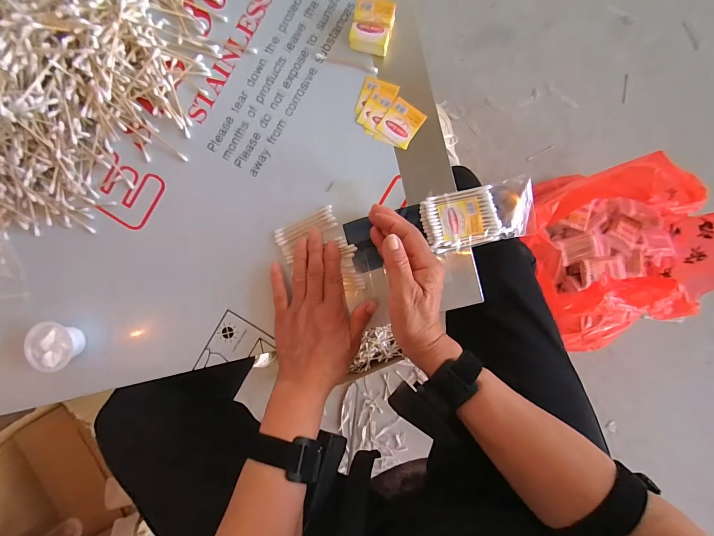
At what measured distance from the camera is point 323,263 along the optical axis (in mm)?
362

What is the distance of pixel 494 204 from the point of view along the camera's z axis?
0.357 meters

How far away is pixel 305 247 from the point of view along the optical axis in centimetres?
36.3

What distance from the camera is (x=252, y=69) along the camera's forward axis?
376 millimetres

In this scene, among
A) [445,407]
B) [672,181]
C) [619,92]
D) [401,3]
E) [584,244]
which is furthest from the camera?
[619,92]

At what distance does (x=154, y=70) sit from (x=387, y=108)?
260mm

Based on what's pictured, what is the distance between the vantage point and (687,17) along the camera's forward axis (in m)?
0.788

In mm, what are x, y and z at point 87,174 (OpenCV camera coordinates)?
(-313, -108, 379)

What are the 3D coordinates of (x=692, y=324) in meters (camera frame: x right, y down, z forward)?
(0.775, 0.129, 0.755)

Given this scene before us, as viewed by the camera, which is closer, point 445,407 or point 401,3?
point 445,407

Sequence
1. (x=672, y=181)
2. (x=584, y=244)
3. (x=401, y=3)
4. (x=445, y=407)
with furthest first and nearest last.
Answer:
1. (x=584, y=244)
2. (x=672, y=181)
3. (x=401, y=3)
4. (x=445, y=407)

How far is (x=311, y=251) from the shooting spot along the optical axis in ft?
1.190

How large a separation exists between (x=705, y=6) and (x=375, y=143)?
1017mm

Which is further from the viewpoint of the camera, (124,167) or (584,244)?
(584,244)

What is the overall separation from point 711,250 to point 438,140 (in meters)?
0.618

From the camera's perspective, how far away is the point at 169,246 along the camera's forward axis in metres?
0.388

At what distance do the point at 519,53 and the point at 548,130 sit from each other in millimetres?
223

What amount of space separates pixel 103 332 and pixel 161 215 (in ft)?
0.517

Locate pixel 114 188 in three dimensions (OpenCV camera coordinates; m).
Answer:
(-0.286, -0.094, 0.385)

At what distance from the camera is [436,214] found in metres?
0.356

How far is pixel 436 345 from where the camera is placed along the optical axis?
304mm

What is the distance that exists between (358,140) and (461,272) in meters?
0.189

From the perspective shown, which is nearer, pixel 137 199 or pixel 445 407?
pixel 445 407
